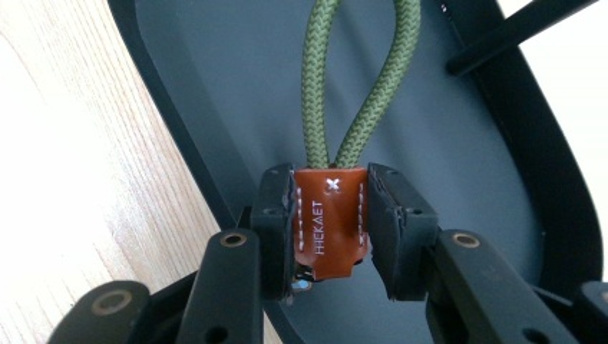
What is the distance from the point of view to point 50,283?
0.15 metres

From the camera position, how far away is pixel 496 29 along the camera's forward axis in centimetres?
13.2

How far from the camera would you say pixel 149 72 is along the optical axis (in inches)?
6.03

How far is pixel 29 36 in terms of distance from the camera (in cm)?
14.9

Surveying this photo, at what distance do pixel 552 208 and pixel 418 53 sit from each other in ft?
0.35

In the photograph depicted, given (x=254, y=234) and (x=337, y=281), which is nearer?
(x=254, y=234)

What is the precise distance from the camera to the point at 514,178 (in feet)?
0.55

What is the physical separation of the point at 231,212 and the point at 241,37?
0.292 ft

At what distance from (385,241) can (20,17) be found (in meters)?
0.19

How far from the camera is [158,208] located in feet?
0.50

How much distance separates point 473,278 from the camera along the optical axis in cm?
5.6

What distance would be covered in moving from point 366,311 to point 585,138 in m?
0.16

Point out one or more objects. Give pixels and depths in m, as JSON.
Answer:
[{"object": "black oval tray", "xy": [459, 144], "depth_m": 0.166}]

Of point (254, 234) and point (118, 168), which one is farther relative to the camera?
point (118, 168)

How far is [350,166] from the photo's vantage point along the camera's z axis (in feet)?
0.32

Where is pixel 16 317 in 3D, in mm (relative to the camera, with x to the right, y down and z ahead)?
(-134, 68, 145)

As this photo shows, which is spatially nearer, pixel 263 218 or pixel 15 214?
pixel 263 218

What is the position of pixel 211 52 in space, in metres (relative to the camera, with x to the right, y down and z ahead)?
(-0.046, -0.060, 0.157)
